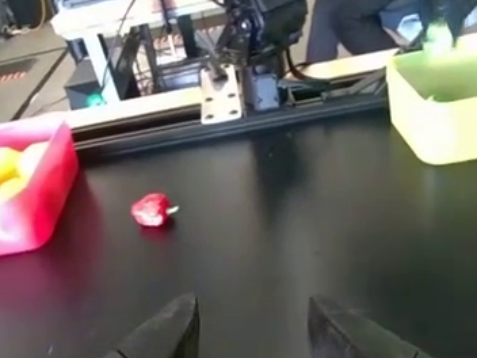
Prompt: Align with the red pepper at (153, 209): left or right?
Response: left

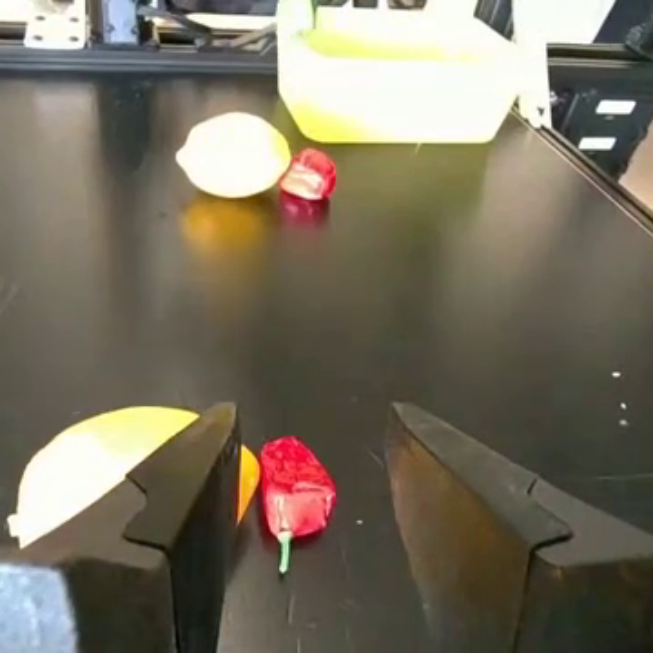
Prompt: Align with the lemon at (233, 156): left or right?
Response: left

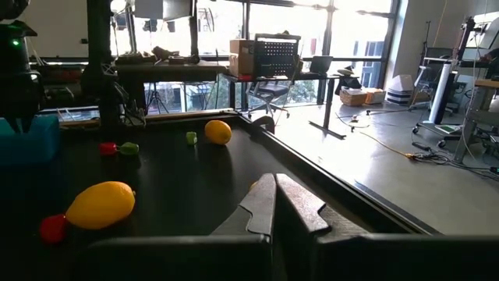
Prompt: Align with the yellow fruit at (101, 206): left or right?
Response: left

